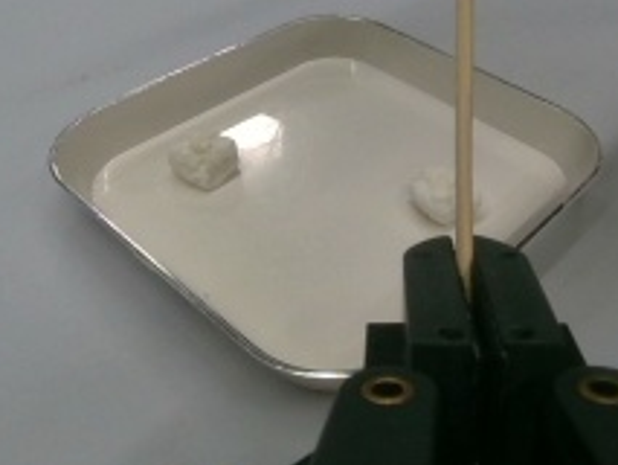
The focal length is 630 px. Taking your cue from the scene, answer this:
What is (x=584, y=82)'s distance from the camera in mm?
277

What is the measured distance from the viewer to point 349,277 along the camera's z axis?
0.198 metres

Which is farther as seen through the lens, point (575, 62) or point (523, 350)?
point (575, 62)

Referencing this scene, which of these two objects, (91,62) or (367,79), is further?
(91,62)

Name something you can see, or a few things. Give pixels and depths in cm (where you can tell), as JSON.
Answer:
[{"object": "thin wooden skewer", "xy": [468, 79]}, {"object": "tray", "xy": [140, 94], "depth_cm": 24.5}]

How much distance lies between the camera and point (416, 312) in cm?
8.2

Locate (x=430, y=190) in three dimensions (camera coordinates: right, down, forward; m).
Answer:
(0.042, -0.014, 0.214)

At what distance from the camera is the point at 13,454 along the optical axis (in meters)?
0.165

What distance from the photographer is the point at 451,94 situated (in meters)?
0.259

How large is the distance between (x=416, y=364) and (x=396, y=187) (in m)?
0.155

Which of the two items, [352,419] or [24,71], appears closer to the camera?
[352,419]

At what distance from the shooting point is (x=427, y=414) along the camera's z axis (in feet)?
0.213

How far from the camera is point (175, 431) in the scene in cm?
16.7

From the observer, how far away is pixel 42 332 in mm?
192

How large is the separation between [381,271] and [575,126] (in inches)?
3.72

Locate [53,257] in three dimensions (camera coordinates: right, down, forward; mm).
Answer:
(-80, 8, 213)

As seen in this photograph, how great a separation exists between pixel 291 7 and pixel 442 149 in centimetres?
13.9

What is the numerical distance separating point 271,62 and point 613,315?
174 mm
